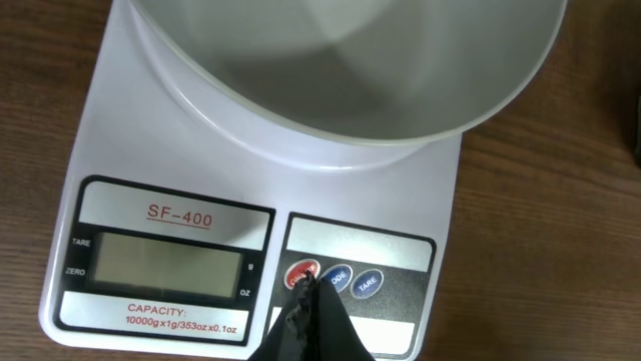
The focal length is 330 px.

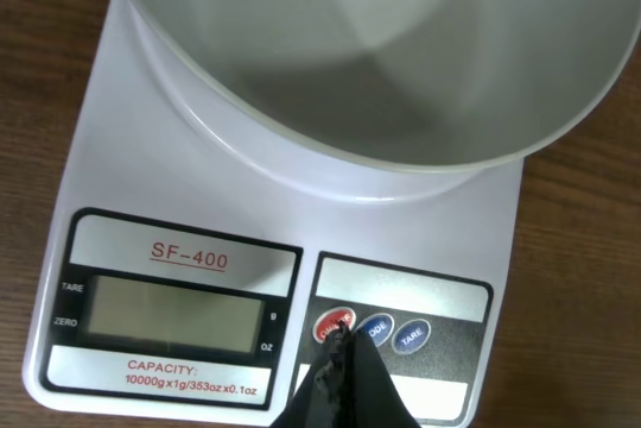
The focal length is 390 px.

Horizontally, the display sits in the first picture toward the left.
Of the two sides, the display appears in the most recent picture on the left.
